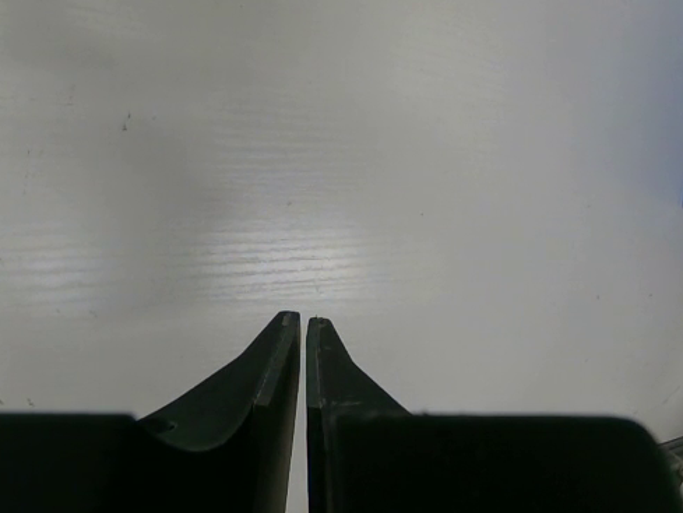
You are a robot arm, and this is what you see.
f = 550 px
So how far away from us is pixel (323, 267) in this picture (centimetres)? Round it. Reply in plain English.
Relative to the camera, pixel (323, 267) sits at a depth of 27 centimetres.
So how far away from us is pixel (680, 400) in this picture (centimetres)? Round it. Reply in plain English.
Relative to the camera, pixel (680, 400) sits at a depth of 57 centimetres.
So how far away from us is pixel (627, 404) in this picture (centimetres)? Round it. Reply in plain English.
Relative to the camera, pixel (627, 404) sits at a depth of 52 centimetres.
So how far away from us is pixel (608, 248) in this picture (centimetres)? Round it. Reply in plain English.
Relative to the camera, pixel (608, 248) sits at a depth of 39 centimetres.
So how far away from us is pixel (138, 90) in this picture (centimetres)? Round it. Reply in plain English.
Relative to the camera, pixel (138, 90) sits at a depth of 20 centimetres.
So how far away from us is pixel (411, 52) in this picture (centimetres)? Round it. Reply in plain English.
Relative to the camera, pixel (411, 52) sits at a depth of 25 centimetres.
